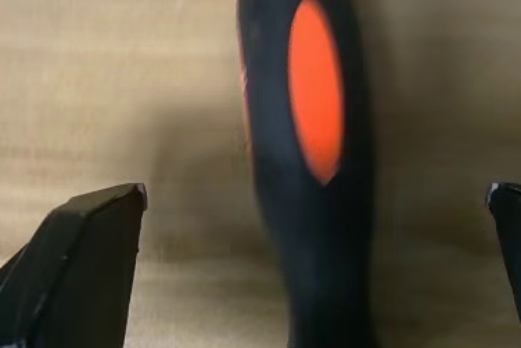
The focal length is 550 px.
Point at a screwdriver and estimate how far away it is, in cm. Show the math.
Location: (306, 96)
Opposite edges: (258, 199), (374, 188)
Apparent size = sqrt((374 - 258)^2 + (199 - 188)^2) = 117 px
Real size ≈ 2.2 cm
Depth = focal length * real size / apparent size = 550 * 2.2 / 117 = 10.3 cm
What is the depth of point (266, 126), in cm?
10.1
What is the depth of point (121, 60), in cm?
12.2
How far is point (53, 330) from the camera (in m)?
0.06
